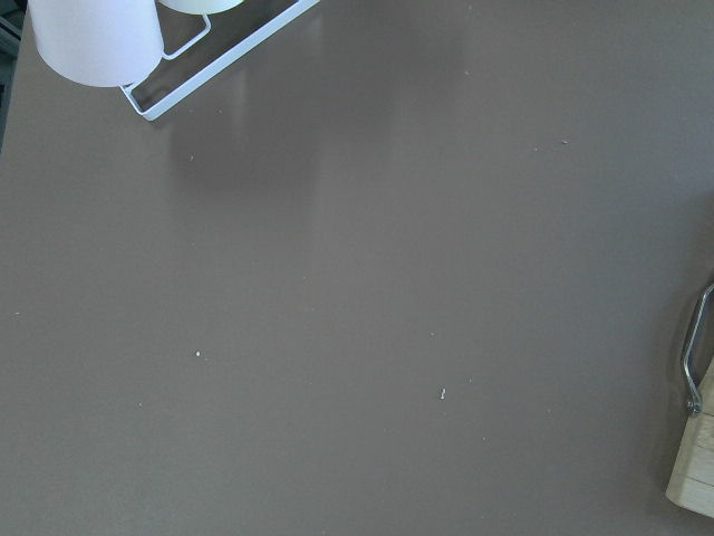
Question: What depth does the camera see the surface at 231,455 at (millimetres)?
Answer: Around 388 mm

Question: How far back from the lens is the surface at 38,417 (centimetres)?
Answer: Around 40.3 cm

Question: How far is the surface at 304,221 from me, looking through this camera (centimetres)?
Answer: Around 39.9 cm

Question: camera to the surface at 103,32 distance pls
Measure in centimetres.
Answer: Around 29.8 cm

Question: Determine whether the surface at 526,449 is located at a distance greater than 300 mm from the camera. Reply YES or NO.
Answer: YES

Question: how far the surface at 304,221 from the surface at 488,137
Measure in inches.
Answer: Around 6.1 in

